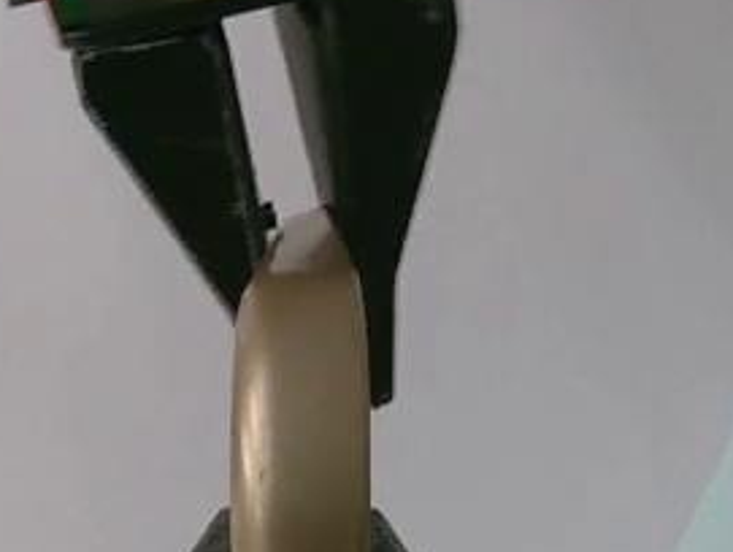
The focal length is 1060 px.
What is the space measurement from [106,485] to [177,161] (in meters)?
0.631

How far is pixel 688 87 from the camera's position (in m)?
0.639

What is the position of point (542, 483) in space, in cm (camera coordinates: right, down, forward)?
(12.2, 14.5, 73.1)

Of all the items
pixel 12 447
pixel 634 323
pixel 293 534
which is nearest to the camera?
pixel 293 534

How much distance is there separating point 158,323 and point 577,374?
282 mm

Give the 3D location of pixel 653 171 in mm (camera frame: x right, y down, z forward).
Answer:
(172, -61, 656)

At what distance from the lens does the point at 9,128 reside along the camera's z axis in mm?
672

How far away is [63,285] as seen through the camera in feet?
2.315

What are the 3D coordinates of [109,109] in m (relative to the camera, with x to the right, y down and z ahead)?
(-0.040, -0.025, 0.164)

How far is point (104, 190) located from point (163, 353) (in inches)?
4.58

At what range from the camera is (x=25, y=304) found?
0.712 metres

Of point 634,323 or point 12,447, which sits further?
point 12,447

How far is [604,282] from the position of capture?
26.79 inches

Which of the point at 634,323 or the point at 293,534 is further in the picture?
the point at 634,323

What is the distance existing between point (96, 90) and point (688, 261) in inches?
22.19

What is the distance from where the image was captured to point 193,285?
0.698 metres

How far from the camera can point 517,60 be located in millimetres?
640

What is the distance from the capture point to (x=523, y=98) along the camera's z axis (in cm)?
64.7

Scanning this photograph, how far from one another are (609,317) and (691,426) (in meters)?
0.097

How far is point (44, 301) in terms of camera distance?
710 millimetres

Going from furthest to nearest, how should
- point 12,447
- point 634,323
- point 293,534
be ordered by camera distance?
1. point 12,447
2. point 634,323
3. point 293,534
